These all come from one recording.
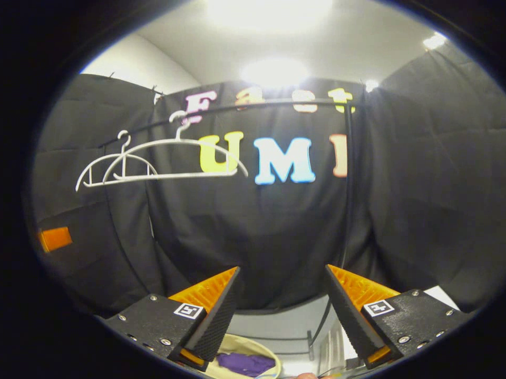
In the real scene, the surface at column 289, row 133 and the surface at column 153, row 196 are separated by 44 in, point to point.
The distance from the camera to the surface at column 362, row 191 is 38 in.
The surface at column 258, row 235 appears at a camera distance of 40 in.
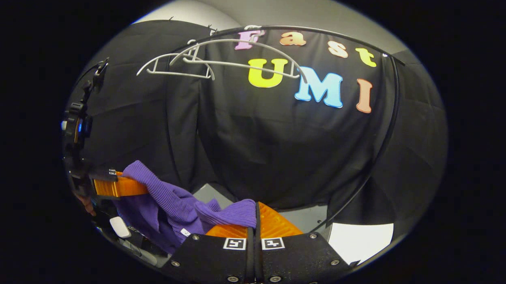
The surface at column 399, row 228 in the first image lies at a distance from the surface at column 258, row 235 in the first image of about 33 in.
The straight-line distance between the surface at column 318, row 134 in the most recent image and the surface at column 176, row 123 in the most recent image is 51 in.
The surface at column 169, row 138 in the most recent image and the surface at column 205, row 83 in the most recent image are 28 in apart.
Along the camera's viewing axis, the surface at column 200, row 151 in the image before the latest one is 45 in out.
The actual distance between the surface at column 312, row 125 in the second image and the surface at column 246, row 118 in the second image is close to 21 in.
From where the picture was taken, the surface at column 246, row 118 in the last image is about 41 in away.
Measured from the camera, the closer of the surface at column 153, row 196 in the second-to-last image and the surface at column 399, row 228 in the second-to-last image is the surface at column 399, row 228 in the second-to-last image.
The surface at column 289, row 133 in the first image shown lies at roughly 41 in from the camera.
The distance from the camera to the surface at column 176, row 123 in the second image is 45 in.
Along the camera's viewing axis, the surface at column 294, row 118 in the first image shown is 41 in out.
